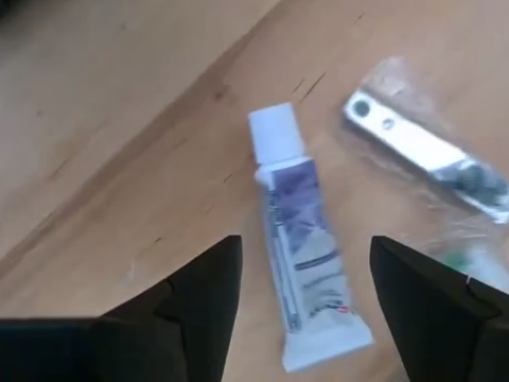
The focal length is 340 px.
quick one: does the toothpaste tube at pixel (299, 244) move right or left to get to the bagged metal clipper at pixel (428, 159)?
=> right
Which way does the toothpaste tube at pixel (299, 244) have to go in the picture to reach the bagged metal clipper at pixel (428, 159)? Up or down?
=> up
